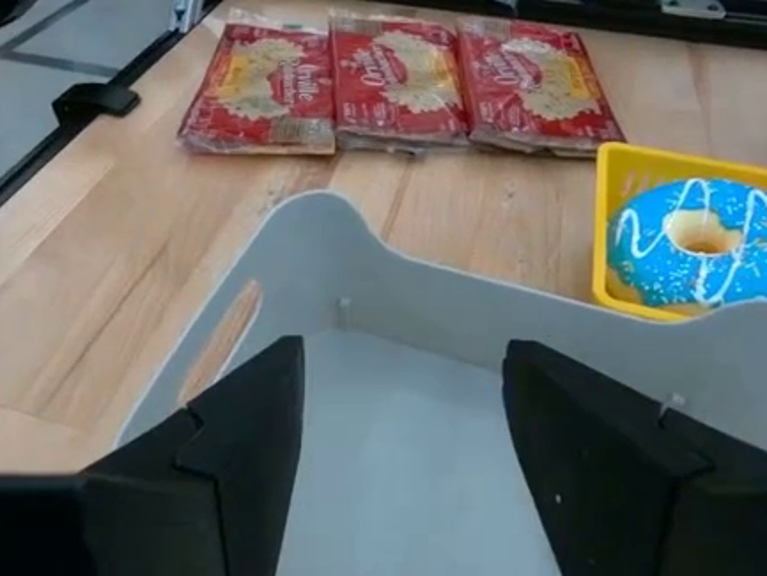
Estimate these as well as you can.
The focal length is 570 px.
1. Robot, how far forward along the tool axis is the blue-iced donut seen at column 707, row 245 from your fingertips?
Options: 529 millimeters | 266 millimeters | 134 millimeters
134 millimeters
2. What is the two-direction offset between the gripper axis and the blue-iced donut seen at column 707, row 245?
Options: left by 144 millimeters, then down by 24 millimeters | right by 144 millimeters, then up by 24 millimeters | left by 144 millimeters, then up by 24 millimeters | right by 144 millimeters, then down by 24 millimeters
right by 144 millimeters, then down by 24 millimeters
